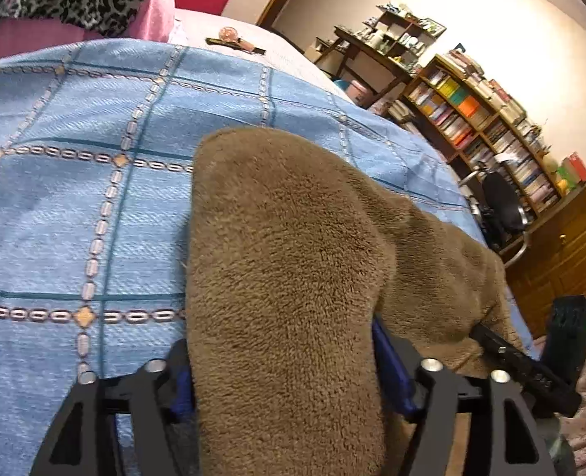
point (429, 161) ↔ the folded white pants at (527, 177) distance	not visible
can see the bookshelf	true
